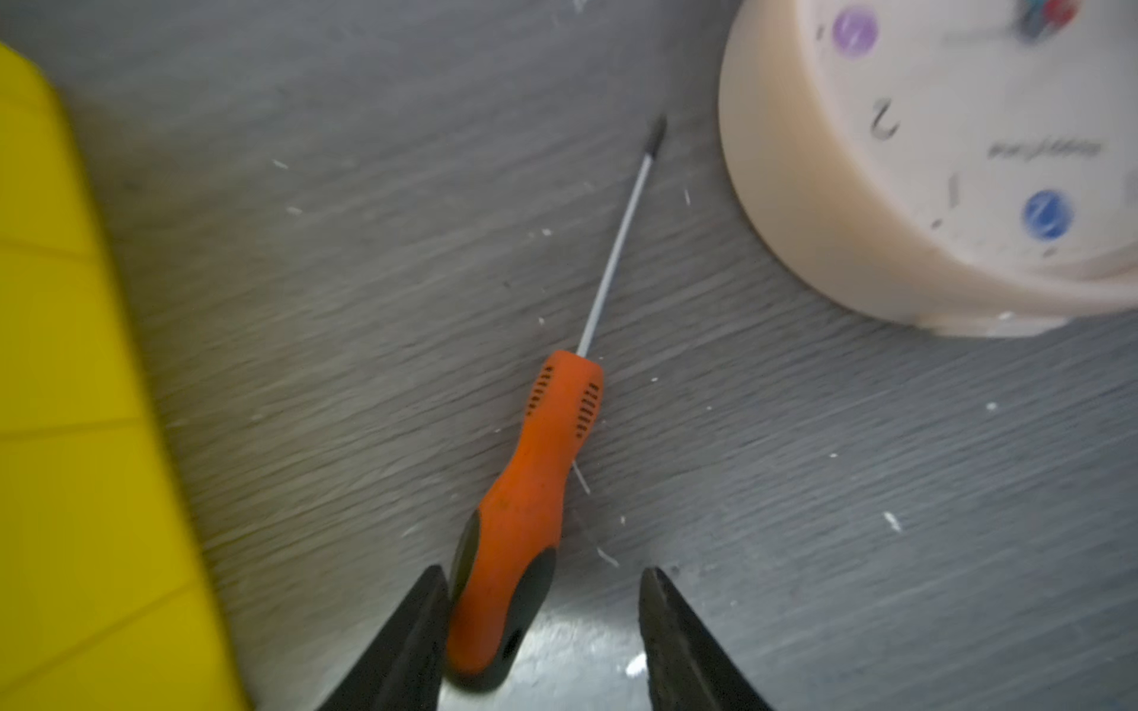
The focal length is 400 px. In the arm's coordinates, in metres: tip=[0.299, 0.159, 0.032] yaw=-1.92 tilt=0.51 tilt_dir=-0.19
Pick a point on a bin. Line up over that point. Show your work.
Bin: at (74, 369)
Where the gripper would land: (544, 583)
Error right in the picture ~ -0.121 m
Error up in the picture ~ 0.048 m
Picture right, in the arm's axes = (cos(yaw), sin(yaw)) = (cos(-1.92), sin(-1.92)) = (-0.342, -0.940)
Picture up, in the arm's axes = (-sin(yaw), cos(yaw)) = (0.940, -0.342)
Move = error right * picture right + error up * picture up = -0.121 * (-0.342, -0.940) + 0.048 * (0.940, -0.342) = (0.087, 0.097) m
New position = tip + move = (0.299, 0.159) + (0.087, 0.097) = (0.386, 0.256) m
Length of the move = sqrt(0.087**2 + 0.097**2) = 0.130 m
Lined up to begin with (within 0.02 m)? 0.130 >= 0.02, so no
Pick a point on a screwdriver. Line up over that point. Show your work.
Screwdriver: at (541, 468)
Where the gripper would land: (544, 583)
Error right in the picture ~ 0.000 m
Error up in the picture ~ 0.024 m
Picture right, in the arm's axes = (cos(yaw), sin(yaw)) = (cos(-1.92), sin(-1.92)) = (-0.342, -0.940)
Picture up, in the arm's axes = (-sin(yaw), cos(yaw)) = (0.940, -0.342)
Move = error right * picture right + error up * picture up = 0.000 * (-0.342, -0.940) + 0.024 * (0.940, -0.342) = (0.023, -0.008) m
New position = tip + move = (0.299, 0.159) + (0.023, -0.008) = (0.322, 0.151) m
Length of the move = sqrt(0.023**2 + (-0.008)**2) = 0.024 m
Lined up to begin with (within 0.02 m)? 0.024 >= 0.02, so no
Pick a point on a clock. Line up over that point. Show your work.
Clock: at (863, 234)
Where the gripper would land: (544, 583)
Error right in the picture ~ 0.069 m
Error up in the picture ~ 0.073 m
Picture right, in the arm's axes = (cos(yaw), sin(yaw)) = (cos(-1.92), sin(-1.92)) = (-0.342, -0.940)
Picture up, in the arm's axes = (-sin(yaw), cos(yaw)) = (0.940, -0.342)
Move = error right * picture right + error up * picture up = 0.069 * (-0.342, -0.940) + 0.073 * (0.940, -0.342) = (0.045, -0.090) m
New position = tip + move = (0.299, 0.159) + (0.045, -0.090) = (0.344, 0.069) m
Length of the move = sqrt(0.045**2 + (-0.090)**2) = 0.101 m
Lined up to begin with (within 0.02 m)? 0.101 >= 0.02, so no
